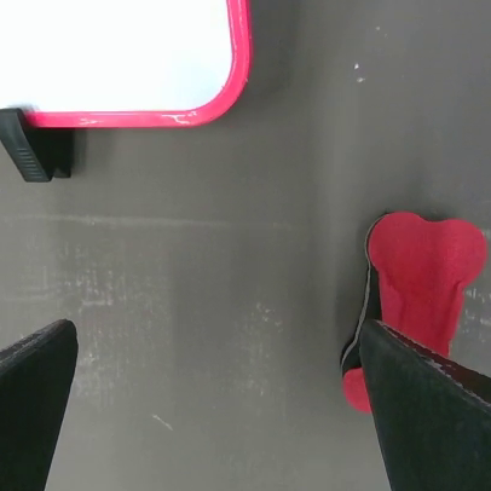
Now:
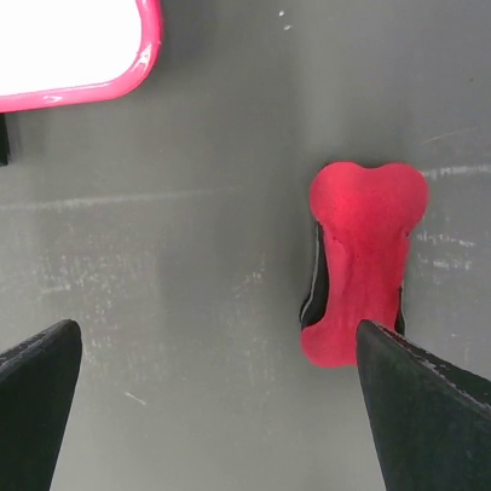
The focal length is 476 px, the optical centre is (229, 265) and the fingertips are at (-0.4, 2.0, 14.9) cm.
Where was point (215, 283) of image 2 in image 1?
[258, 316]
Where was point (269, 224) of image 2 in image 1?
[319, 264]
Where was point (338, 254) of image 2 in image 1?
[391, 300]
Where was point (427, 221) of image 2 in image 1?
[479, 279]
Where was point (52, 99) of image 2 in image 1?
[131, 120]
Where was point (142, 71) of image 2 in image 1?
[224, 105]
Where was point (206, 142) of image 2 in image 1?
[267, 179]
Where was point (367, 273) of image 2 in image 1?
[417, 322]
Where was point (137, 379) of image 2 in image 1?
[166, 402]
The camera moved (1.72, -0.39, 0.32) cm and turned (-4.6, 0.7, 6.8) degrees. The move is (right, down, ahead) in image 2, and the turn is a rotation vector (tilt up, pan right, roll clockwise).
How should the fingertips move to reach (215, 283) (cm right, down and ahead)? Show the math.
In image 1: (258, 316)
Lens distortion: small
Corrected for the turn = (258, 316) rotated by (4.6, -0.7, -6.8) degrees = (256, 274)
Disparity in x = 256 - 215 = 41 px
Pixels from centre = 256 - 229 = 27 px
Depth = (focal length * move right - pixels from centre * move ahead) / disparity = (476 * 1.72 - 27 * 0.32) / 41 = (818.72 - 8.64) / 41 = 810.08 / 41 = 19.8 cm
Right of the camera = (x - centre x) * depth / focal length = (215 - 229) * 19.8 / 476 = -0.6 cm
Down from the camera = (y - centre y) * depth / focal length = (283 - 265) * 19.8 / 476 = 0.7 cm
From the fingertips = (right, down, depth) - fingertips = (-0.6, 0.7, 19.8) - (-0.4, 2.0, 14.9) = (-0.2, -1.3, 4.9) cm
Is that point where the fingertips would close? no
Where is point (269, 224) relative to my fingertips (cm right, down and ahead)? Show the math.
In image 1: (319, 264)
Lens distortion: small
Corrected for the turn = (319, 264) rotated by (4.6, -0.7, -6.8) degrees = (310, 215)
Disparity in x = 310 - 269 = 41 px
Pixels from centre = 310 - 229 = 81 px
Depth = (focal length * move right - pixels from centre * move ahead) / disparity = (476 * 1.72 - 81 * 0.32) / 41 = (818.72 - 25.92) / 41 = 792.8 / 41 = 19.3 cm
Right of the camera = (x - centre x) * depth / focal length = (269 - 229) * 19.3 / 476 = 1.6 cm
Down from the camera = (y - centre y) * depth / focal length = (224 - 265) * 19.3 / 476 = -1.7 cm
From the fingertips = (right, down, depth) - fingertips = (1.6, -1.7, 19.3) - (-0.4, 2.0, 14.9) = (2.0, -3.7, 4.4) cm
Is that point where the fingertips would close? no
